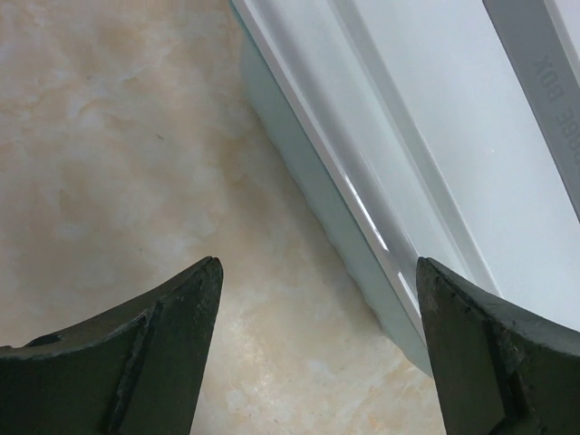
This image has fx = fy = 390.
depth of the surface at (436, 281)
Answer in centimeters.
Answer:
Roughly 12.1 cm from the viewpoint.
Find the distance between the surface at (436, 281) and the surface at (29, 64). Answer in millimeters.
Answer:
About 279 mm.
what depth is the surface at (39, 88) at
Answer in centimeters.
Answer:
Roughly 26.0 cm from the viewpoint.
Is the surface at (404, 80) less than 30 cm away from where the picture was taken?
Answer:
Yep
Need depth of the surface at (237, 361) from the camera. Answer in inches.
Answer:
It's about 11.4 in away.
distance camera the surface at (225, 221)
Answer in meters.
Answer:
About 0.288 m.
